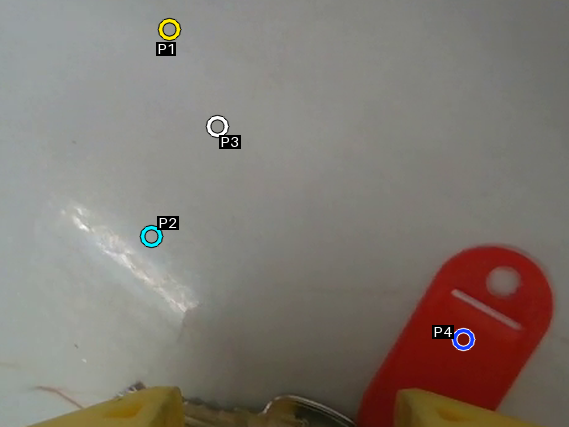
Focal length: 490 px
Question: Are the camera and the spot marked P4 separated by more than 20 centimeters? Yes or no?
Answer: No.

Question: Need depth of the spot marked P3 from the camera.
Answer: ~10.0 centimeters.

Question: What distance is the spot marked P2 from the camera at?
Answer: ~10.3 centimeters.

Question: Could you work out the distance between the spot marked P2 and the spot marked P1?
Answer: ~4.3 centimeters.

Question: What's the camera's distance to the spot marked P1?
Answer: ~10.1 centimeters.

